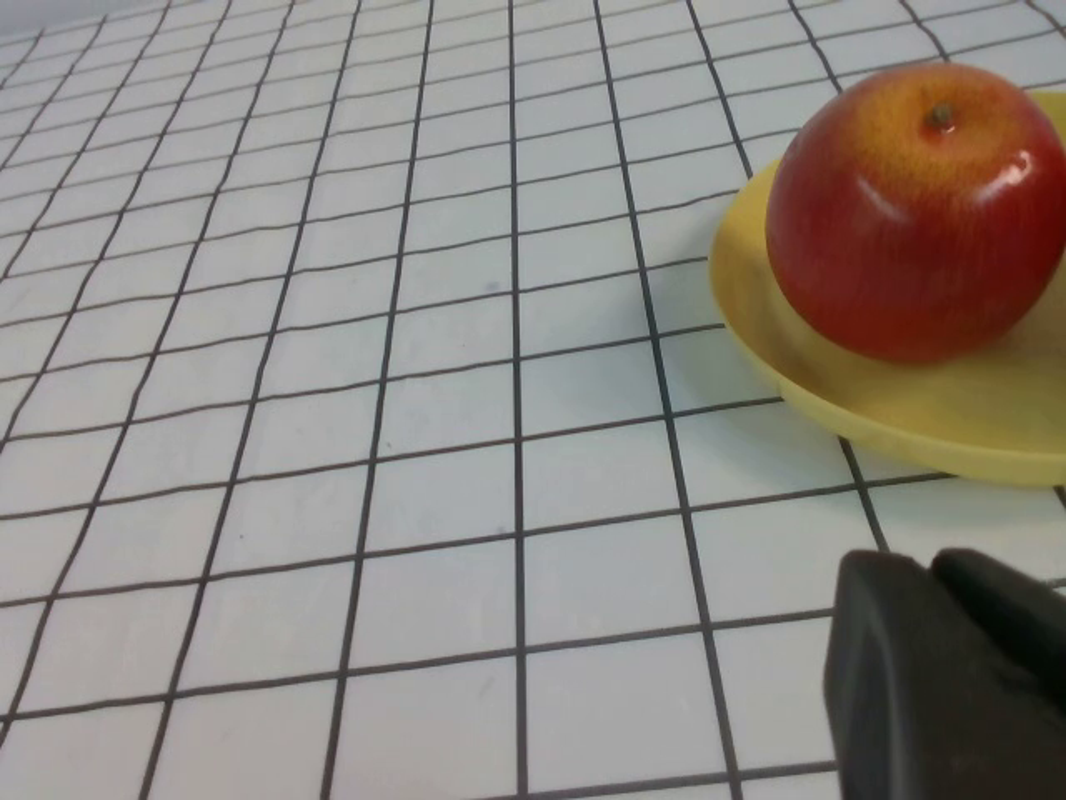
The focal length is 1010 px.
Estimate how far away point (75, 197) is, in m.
0.507
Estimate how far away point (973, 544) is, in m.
0.262
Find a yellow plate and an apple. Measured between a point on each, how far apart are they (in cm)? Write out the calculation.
Yellow plate: at (983, 415), depth ≈ 28.9 cm
Apple: at (916, 212), depth ≈ 26.0 cm
Gap across the image ≈ 6.0 cm
Depth gap = 28.9 - 26.0 = 2.9 cm
Total distance = sqrt(gap across the image^2 + depth gap^2) = sqrt(6.0^2 + 2.9^2) = 6.7 cm
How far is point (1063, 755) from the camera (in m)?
0.069
